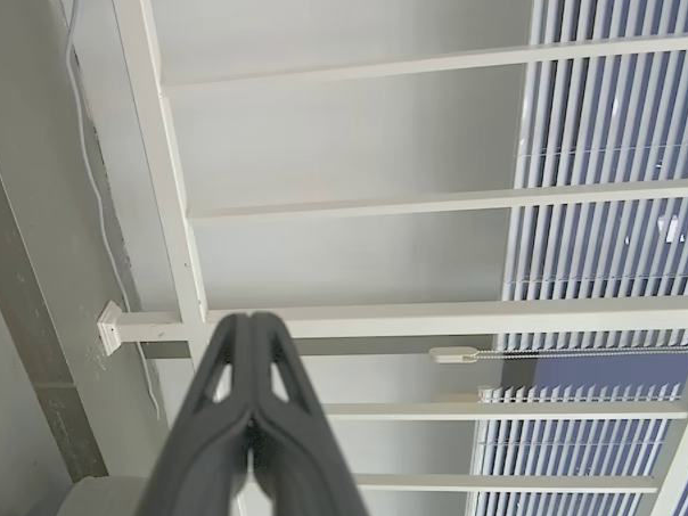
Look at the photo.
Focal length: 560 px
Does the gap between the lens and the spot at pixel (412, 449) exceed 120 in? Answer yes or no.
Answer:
no
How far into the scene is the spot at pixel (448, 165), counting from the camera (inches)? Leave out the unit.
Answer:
42.4
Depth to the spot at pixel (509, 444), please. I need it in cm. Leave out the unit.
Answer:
113.7
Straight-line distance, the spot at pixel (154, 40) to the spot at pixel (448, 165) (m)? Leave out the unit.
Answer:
0.574
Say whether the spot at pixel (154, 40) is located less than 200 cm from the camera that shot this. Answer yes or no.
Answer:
yes
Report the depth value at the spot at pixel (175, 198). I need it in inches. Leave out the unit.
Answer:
31.2
